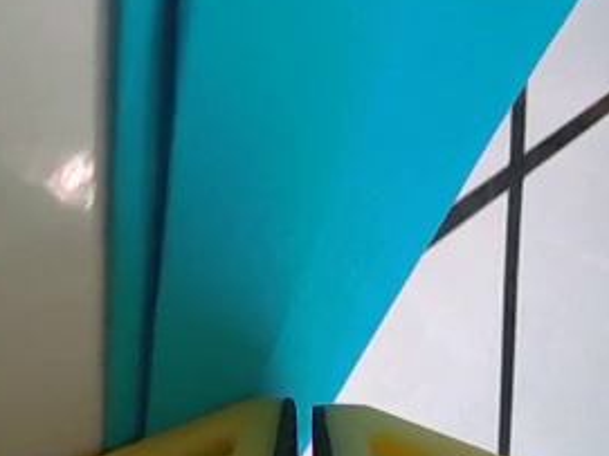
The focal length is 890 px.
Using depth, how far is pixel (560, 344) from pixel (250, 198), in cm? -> 9.1 cm
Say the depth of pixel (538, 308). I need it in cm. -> 14.7 cm
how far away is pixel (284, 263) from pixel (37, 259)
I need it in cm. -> 3.0 cm
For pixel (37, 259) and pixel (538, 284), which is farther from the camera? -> pixel (538, 284)
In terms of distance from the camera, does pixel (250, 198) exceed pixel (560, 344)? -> no
